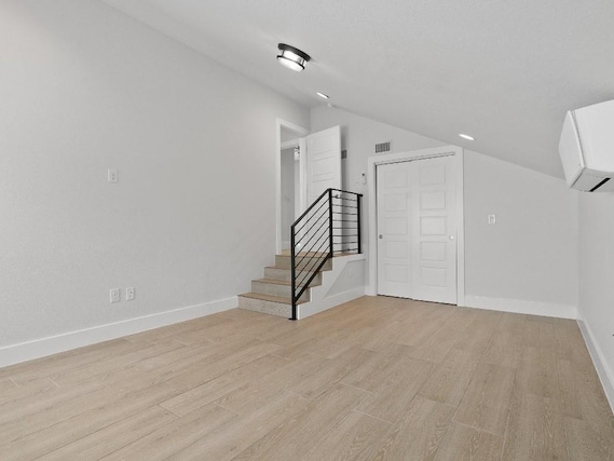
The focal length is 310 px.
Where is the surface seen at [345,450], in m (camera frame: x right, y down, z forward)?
(0.19, 1.04, 1.48)

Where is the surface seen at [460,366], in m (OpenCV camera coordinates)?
(1.18, 1.04, 2.38)

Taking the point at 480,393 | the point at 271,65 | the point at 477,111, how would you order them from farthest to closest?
the point at 271,65, the point at 477,111, the point at 480,393

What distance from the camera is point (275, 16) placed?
7.13 feet

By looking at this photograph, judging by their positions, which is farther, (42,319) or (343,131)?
(343,131)

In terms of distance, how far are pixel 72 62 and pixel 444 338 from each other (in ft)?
14.2

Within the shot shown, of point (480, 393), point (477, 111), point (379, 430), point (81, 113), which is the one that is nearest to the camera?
point (379, 430)

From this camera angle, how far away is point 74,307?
9.46 feet

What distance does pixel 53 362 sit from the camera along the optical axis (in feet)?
8.49

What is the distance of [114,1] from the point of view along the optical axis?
10.1 ft

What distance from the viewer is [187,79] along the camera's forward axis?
378 cm

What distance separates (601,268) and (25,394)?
4.05 m

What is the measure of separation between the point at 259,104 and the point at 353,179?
1.90 meters

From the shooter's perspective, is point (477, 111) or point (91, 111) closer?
point (477, 111)

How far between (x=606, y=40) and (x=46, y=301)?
12.7 ft

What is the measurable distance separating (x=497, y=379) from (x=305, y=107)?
492cm

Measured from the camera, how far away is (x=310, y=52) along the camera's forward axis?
100.0 inches

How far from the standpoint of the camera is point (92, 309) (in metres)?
2.99

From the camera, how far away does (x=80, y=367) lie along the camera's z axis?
2.47 m

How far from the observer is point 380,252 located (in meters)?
4.97

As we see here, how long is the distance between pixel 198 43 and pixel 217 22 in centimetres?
102

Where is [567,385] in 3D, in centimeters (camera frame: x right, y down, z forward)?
(174, 104, 207)

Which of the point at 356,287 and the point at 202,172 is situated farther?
the point at 356,287
